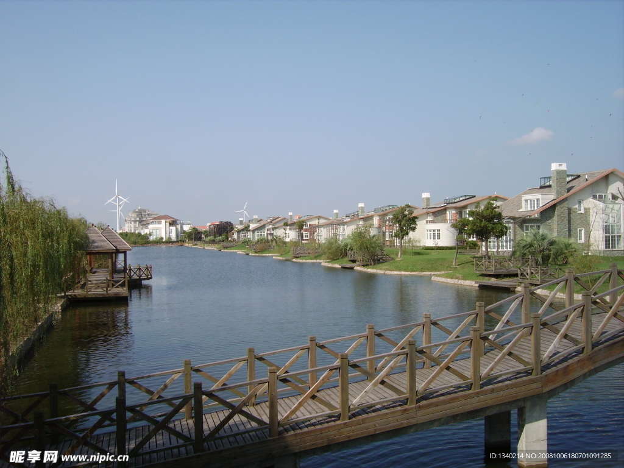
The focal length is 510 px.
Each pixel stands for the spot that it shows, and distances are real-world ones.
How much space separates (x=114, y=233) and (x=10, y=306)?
2800 centimetres

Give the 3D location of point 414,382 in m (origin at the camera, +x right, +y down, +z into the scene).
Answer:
(1.67, 2.41, 8.33)

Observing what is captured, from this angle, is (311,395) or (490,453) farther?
(490,453)

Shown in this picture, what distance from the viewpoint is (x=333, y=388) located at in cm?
960

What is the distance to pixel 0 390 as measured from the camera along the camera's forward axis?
348 inches

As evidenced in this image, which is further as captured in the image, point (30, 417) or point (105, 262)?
point (105, 262)

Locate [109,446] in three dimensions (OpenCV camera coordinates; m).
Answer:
(-3.06, 3.23, 7.76)

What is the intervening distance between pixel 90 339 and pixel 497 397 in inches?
672

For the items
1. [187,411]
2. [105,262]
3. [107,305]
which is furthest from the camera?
[105,262]

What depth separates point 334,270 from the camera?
55.0m

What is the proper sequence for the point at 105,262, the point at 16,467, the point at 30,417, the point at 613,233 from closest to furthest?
the point at 16,467
the point at 30,417
the point at 613,233
the point at 105,262

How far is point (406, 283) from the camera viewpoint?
128 feet

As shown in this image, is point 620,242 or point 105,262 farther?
point 105,262

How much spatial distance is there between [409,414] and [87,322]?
66.6 feet

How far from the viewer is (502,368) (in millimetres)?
9461

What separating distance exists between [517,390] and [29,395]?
7953 mm

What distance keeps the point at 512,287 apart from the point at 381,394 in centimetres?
2544

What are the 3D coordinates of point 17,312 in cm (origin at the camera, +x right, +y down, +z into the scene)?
(-713, 190, 1241)

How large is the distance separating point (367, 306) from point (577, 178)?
2858 centimetres

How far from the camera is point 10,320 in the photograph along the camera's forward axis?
11.6m

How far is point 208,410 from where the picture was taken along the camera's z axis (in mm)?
11898

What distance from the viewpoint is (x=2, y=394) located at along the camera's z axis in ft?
29.4

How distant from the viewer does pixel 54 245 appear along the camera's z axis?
18.5 metres
